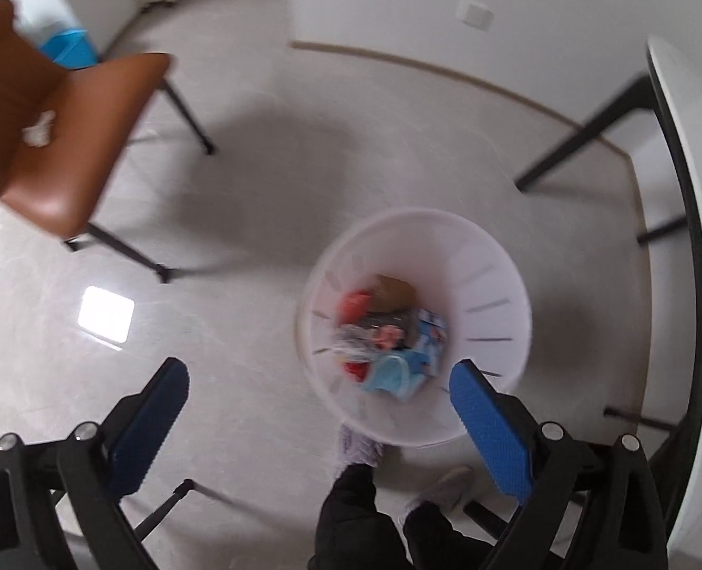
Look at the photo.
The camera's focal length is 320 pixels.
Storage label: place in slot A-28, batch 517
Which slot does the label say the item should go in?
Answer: Slot A-28
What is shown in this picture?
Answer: A view from above of a pale bin with some rubbish in it, standing on a light floor between a chair and a table, with a person's legs nearby and two blue-padded gripper fingers at the edges.
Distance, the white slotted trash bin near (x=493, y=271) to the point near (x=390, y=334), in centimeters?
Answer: 20.2 cm
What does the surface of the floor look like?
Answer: It is a shiny, pale floor with faint marble-like veining.
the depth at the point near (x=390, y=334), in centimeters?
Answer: 51.2 cm
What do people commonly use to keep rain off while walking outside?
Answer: An umbrella
